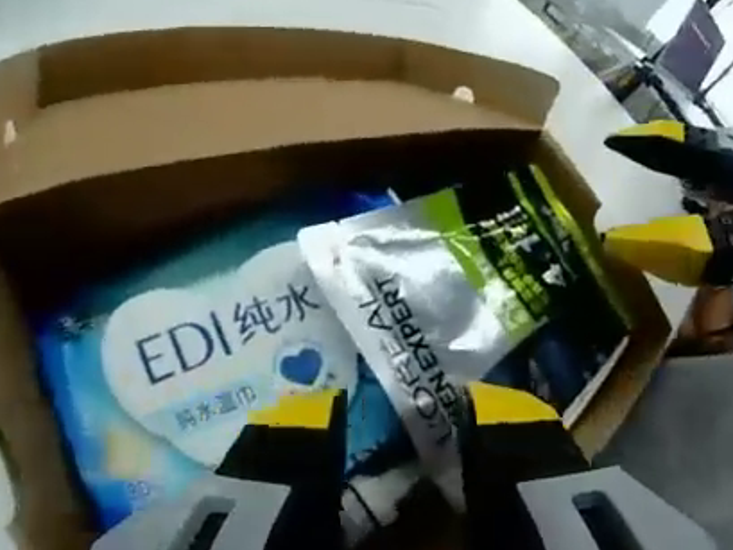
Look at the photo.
What's the straight distance from pixel column 656, row 341 over to pixel column 620, row 187? Use cm.

In the real scene, pixel column 656, row 341 and pixel column 620, row 187 are separated by 34.5 centimetres, point to point.

What's the straight distance from pixel column 448, row 74 over to pixel column 206, row 436? Use cm.

In the real scene, pixel column 448, row 74 and pixel column 206, row 436 are separated by 28.7 centimetres, point to point.

What's the straight distance from pixel column 656, row 169 over to pixel column 545, row 258? Use cm.

In the real scene, pixel column 656, row 169 and pixel column 545, row 258 are separated by 8.7 centimetres, point to point.

Which one is more in the foreground, pixel column 484, row 387 or pixel column 448, row 74?

Of pixel column 448, row 74 and pixel column 484, row 387, the one nearer the lens is pixel column 484, row 387.

